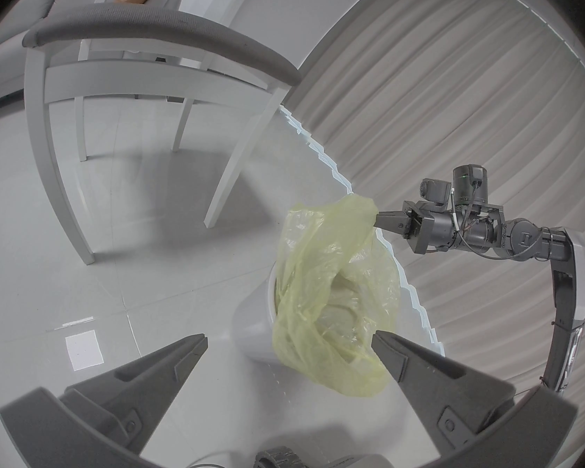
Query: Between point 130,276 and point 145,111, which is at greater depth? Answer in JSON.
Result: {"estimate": "point 145,111"}
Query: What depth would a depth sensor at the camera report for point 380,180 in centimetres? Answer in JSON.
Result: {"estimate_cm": 130.3}
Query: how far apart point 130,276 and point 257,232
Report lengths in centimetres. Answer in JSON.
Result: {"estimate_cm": 40.5}
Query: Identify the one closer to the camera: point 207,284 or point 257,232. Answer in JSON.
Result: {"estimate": "point 207,284"}
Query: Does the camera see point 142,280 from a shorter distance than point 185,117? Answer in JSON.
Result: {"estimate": true}
